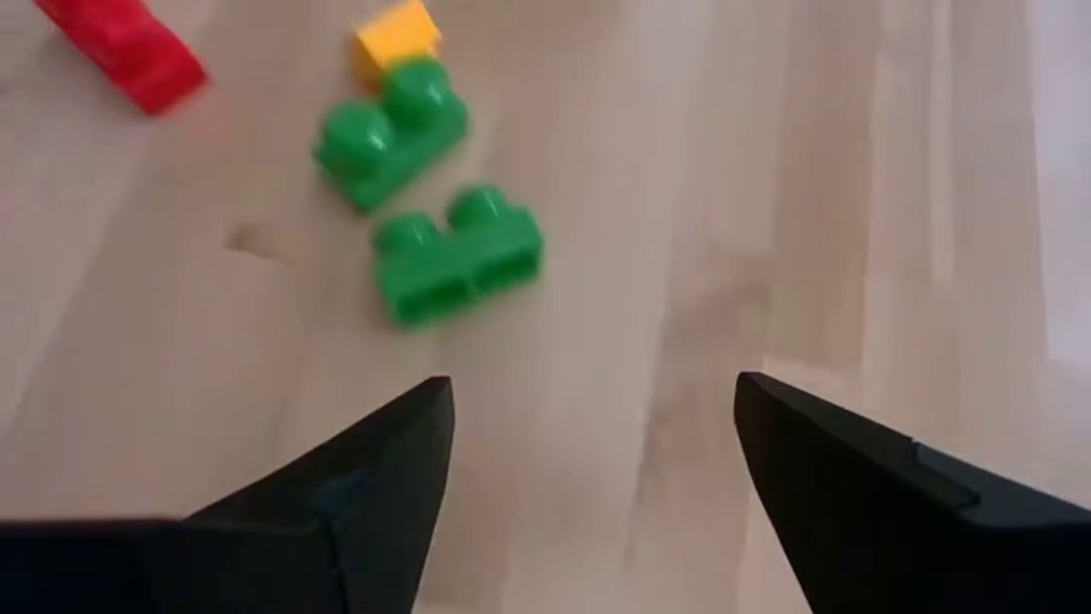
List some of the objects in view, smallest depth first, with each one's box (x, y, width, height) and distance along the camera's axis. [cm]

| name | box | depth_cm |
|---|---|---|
| green toy building block | [372, 186, 172, 140] | 20.0 |
| green toy building block | [314, 56, 155, 157] | 20.9 |
| red toy building block | [36, 0, 172, 114] | 21.7 |
| yellow toy building block | [353, 0, 89, 87] | 23.2 |

